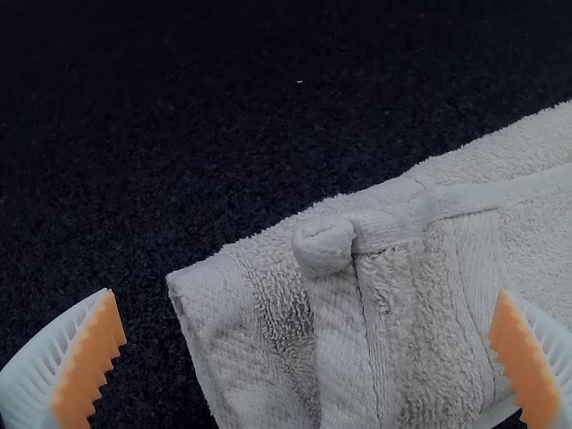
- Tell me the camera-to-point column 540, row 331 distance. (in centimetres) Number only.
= 10.6
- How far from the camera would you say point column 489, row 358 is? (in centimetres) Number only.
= 13.1
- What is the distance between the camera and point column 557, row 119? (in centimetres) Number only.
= 18.4
